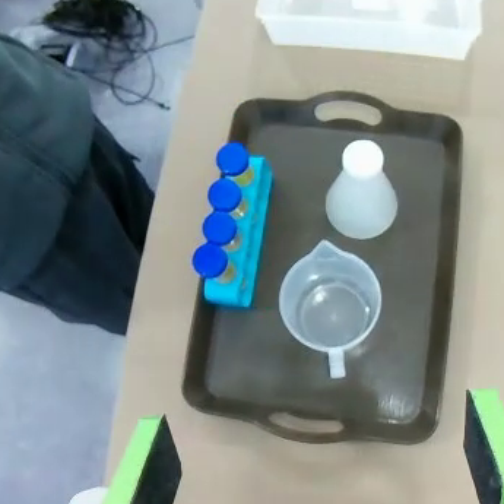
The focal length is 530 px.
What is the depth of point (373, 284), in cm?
49.5
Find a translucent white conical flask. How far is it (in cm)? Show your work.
Position in the image: (361, 205)
Edges: (329, 189), (393, 189)
Apparent size = 393 - 329 = 64 px
True size ≈ 7.1 cm
Depth = focal length · true size / apparent size = 530 · 7.1 / 64 = 58.8 cm
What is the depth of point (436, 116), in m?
0.617
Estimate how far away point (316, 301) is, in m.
0.557
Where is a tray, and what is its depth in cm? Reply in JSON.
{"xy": [247, 370], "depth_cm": 60.5}
